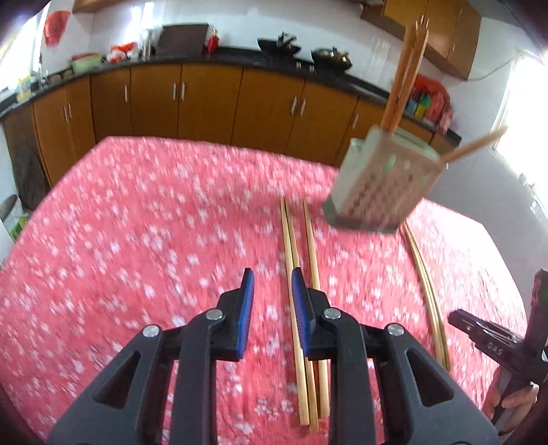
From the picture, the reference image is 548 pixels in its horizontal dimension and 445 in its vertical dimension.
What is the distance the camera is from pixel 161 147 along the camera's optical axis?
0.315 metres

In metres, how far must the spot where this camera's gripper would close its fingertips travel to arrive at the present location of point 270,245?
0.095

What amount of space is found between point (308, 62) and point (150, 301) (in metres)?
1.644

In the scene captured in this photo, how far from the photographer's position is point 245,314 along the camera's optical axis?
0.081m

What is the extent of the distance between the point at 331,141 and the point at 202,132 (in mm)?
863

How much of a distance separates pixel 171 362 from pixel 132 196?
0.232 metres

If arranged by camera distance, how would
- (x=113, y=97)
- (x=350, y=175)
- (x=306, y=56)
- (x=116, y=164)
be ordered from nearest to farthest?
(x=350, y=175) → (x=116, y=164) → (x=113, y=97) → (x=306, y=56)

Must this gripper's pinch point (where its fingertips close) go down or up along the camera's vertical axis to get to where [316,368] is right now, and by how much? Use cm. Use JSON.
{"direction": "down", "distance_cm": 8.5}

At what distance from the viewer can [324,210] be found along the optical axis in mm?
291

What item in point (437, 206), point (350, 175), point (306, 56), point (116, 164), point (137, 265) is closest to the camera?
point (137, 265)

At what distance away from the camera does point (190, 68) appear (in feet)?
2.987

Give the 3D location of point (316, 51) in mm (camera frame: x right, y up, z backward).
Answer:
(302, 1200, -1077)

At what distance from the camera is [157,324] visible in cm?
13.7

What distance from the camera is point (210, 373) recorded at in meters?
0.050

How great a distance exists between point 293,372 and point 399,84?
0.819 ft

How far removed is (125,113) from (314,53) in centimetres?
136.6

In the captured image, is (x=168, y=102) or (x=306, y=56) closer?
(x=168, y=102)

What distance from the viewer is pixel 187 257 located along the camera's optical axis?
18.9cm

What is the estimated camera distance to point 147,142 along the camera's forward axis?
1.051 feet

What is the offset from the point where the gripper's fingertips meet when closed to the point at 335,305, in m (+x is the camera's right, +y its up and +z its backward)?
(0.061, -0.046, -0.058)

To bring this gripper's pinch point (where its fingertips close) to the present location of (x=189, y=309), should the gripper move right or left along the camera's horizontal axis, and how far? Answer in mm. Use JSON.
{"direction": "left", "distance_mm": 70}

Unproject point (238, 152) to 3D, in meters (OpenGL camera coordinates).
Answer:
(-0.060, 0.124, -0.350)

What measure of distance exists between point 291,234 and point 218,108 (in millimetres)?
1195

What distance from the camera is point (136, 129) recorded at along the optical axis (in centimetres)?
112.4

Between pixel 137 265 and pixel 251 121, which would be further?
pixel 251 121

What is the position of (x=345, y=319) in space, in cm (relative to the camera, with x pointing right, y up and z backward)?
(2.8, -3.7, -7.3)

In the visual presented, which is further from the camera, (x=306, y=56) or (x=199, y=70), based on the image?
(x=306, y=56)
